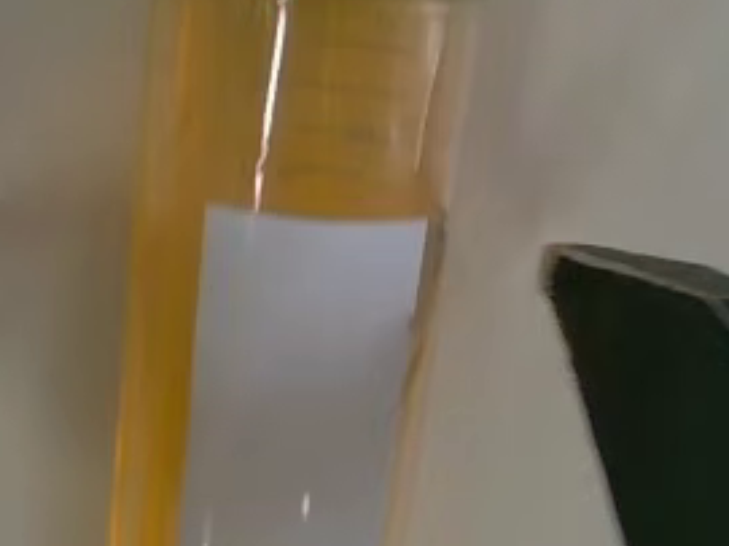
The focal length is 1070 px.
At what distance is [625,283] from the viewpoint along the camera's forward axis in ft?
0.324

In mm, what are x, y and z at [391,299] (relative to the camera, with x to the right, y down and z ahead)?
(2, 2, 94)

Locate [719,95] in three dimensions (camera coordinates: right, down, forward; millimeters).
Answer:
(37, -19, 119)

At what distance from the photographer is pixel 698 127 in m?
0.120

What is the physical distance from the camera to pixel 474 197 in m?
0.114

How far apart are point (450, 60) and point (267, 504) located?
4.3cm

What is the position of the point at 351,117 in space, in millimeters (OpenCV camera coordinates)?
(-1, -13, 88)

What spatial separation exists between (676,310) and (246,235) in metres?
0.035

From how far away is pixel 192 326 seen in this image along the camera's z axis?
94 millimetres

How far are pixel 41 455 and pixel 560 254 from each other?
5.6 centimetres

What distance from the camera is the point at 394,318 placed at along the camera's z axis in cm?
9.5

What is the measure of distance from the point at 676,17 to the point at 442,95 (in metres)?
0.035

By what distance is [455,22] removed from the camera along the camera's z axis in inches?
3.70

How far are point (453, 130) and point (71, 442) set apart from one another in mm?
51

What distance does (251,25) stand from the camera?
0.280ft

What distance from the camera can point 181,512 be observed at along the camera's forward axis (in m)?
0.099

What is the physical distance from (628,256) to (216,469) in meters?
0.042

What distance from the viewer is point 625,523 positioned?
102 millimetres
